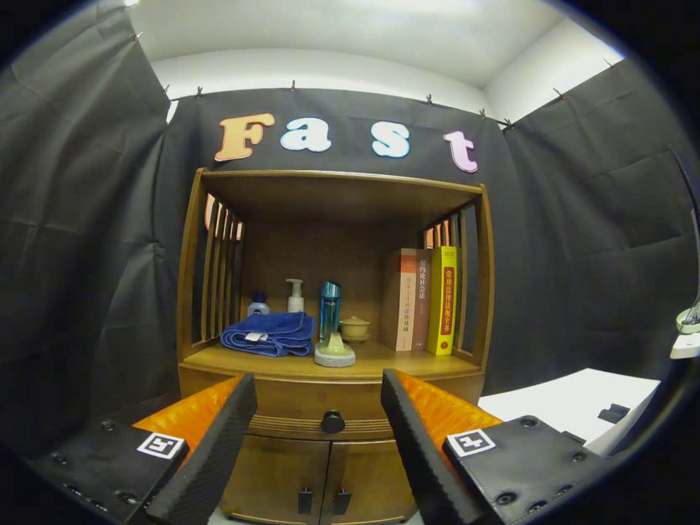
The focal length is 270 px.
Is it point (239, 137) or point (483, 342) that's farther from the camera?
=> point (239, 137)
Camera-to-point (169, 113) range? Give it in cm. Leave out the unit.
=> 121.2
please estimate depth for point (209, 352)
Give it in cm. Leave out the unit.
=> 48.6
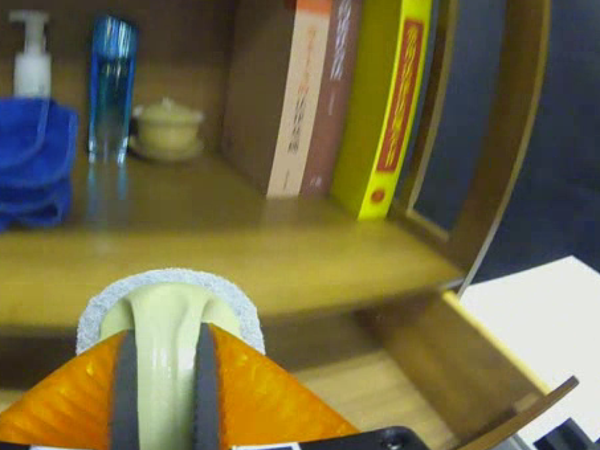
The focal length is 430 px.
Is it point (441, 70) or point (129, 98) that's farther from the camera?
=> point (129, 98)
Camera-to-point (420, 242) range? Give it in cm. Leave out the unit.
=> 42.4
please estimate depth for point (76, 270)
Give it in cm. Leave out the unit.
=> 26.9
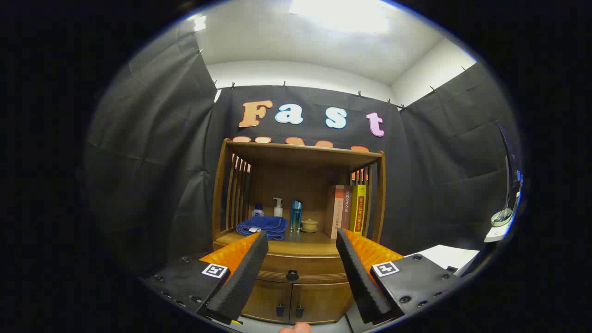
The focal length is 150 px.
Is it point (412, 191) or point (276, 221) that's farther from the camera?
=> point (412, 191)
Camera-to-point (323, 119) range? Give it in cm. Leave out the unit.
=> 135.2
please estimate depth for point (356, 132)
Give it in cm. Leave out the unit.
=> 135.1
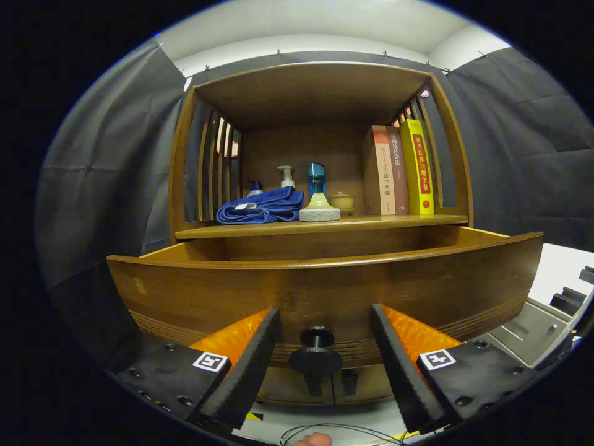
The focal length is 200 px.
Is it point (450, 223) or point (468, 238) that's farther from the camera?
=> point (450, 223)
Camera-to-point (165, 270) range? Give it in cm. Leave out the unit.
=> 16.9
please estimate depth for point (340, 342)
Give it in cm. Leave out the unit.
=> 15.1
